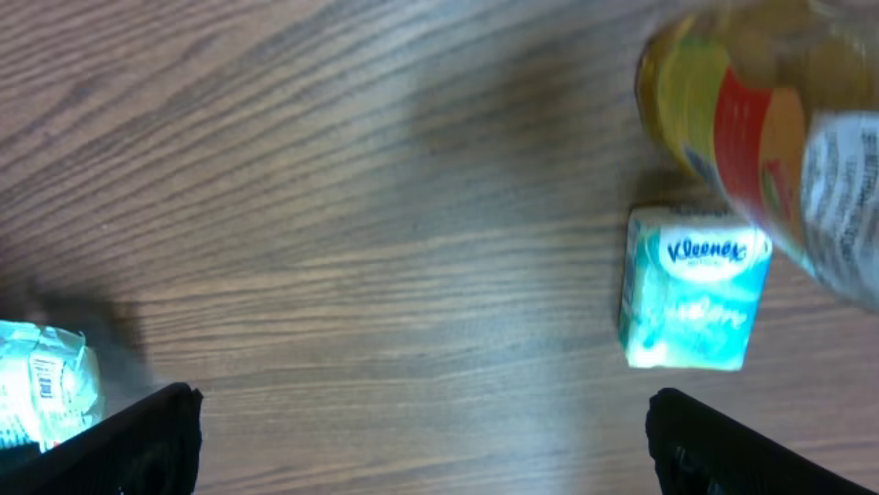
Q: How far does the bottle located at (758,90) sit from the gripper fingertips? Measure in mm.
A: 100 mm.
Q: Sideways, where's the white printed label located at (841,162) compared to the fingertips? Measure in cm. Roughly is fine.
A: 7 cm to the right.
